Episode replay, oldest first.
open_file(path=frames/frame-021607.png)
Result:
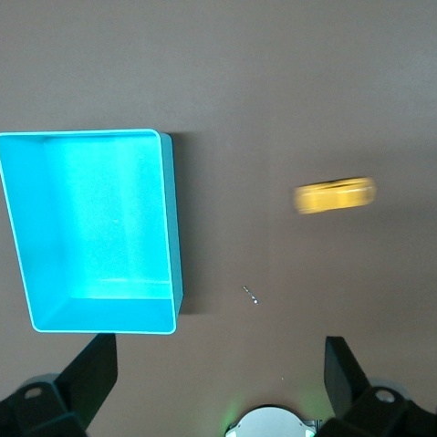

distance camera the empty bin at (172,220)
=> 53.8 cm
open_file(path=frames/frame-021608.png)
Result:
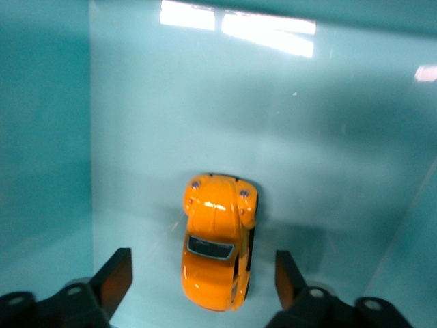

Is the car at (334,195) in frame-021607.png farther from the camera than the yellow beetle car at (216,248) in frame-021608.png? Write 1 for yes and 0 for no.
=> 1
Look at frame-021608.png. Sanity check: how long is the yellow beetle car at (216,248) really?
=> 8.3 cm
